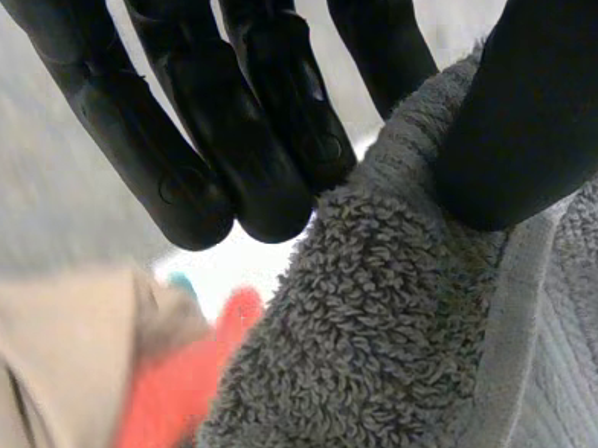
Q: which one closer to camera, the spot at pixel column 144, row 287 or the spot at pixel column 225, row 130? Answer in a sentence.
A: The closer one is the spot at pixel column 225, row 130.
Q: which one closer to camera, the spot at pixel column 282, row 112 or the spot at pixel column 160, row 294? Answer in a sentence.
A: The closer one is the spot at pixel column 282, row 112.
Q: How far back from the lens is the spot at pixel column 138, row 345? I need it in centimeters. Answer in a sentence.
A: It's about 40 centimeters away.
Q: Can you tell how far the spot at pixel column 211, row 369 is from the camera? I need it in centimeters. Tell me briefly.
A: Looks like 40 centimeters.
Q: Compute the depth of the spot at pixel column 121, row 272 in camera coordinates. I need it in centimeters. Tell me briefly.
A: 45 centimeters or so.
